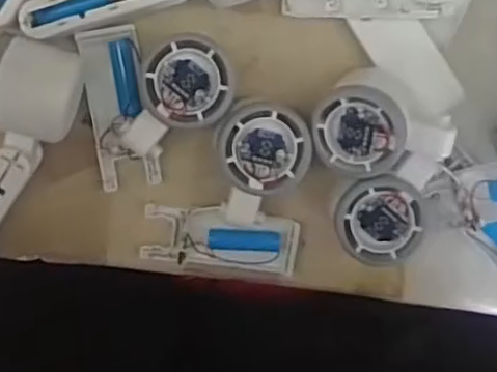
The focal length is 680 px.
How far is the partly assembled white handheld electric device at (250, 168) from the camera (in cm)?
44.0
